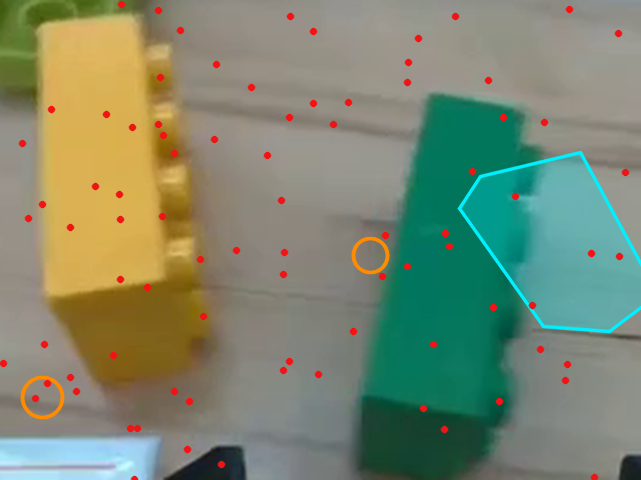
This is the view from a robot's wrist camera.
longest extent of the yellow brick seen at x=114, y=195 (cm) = 7.2
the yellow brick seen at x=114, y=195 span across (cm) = 2.6
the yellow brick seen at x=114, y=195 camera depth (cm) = 13.1
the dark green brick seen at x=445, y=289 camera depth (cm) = 12.6
